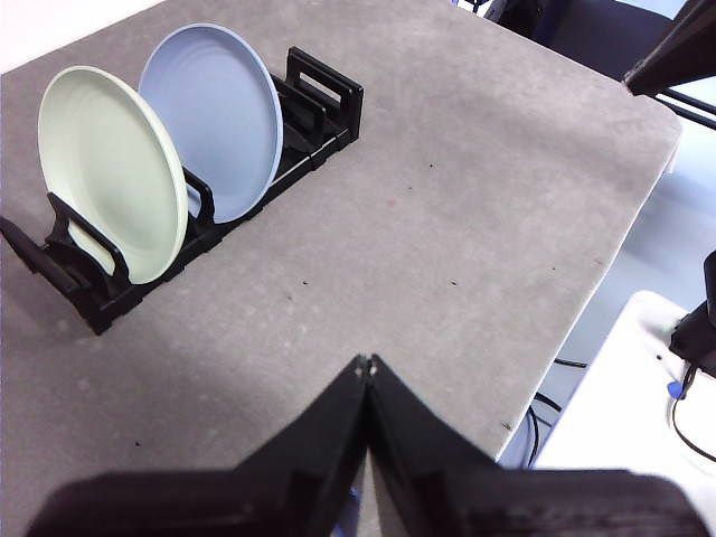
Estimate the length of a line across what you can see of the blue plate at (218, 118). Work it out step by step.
True size ≈ 18.4 cm
Edges: (174, 31), (266, 190)
Size in pixels = √((266 - 174)² + (190 - 31)²) = 184 px
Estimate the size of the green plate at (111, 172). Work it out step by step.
True size ≈ 20.1 cm
Edges: (77, 66), (149, 282)
Size in pixels = √((149 - 77)² + (282 - 66)²) = 228 px
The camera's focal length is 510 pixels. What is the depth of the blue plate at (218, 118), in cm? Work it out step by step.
Depth = focal length · true size / size in pixels = 510 · 18.4 / 184 = 51.0 cm
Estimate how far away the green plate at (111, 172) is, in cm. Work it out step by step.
Depth = focal length · true size / size in pixels = 510 · 20.1 / 228 = 45.0 cm
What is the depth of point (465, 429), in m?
0.47
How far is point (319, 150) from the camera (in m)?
0.64
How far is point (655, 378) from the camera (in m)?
0.52
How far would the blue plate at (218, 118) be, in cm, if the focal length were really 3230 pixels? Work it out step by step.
Depth = focal length · true size / size in pixels = 3230 · 18.4 / 184 = 323.0 cm
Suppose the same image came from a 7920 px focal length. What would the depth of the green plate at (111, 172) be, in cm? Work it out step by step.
Depth = focal length · true size / size in pixels = 7920 · 20.1 / 228 = 698.2 cm
